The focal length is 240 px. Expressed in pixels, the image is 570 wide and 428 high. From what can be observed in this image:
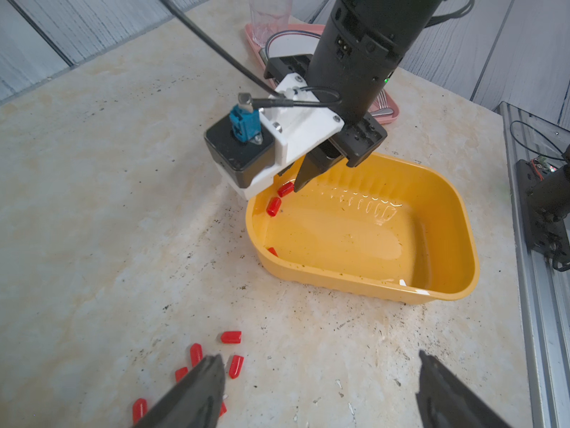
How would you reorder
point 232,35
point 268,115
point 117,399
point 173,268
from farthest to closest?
point 232,35 > point 173,268 > point 117,399 > point 268,115

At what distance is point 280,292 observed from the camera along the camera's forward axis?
0.825 feet

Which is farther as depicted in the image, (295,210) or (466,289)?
(295,210)

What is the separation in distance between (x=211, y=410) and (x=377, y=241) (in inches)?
10.18

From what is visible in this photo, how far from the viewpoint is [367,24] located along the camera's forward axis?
13.3cm

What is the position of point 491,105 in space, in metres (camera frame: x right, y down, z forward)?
(0.527, -0.260, 0.564)

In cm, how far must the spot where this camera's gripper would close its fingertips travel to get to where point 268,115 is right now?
12.7

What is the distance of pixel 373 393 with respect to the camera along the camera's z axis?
0.696 feet

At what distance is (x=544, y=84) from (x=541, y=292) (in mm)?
495

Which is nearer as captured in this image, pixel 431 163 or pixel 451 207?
pixel 451 207

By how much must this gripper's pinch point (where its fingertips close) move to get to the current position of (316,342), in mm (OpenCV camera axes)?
(21, 65, 138)

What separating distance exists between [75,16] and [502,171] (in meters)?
0.746

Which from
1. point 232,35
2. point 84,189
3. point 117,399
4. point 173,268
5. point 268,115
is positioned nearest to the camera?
point 268,115

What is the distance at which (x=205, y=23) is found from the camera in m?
0.508

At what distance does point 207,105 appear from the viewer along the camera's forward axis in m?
0.389

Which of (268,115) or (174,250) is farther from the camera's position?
(174,250)

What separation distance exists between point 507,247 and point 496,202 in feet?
0.266

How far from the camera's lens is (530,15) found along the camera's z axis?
1.466ft

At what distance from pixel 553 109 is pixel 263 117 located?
77.5cm

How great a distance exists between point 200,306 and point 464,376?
28.2 cm

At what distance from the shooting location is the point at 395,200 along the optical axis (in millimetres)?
327

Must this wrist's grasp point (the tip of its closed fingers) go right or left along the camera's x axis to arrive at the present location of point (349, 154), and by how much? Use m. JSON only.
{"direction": "right", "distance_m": 0.037}

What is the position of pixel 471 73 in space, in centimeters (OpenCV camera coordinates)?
(45.1, -31.8, 54.4)

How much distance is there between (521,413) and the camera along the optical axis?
0.699 ft

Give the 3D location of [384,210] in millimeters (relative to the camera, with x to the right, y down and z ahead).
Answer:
(141, -3, 321)

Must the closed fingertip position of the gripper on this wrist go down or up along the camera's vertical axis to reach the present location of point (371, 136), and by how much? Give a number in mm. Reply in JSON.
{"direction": "up", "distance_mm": 114}

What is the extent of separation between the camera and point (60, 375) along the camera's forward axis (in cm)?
20.3
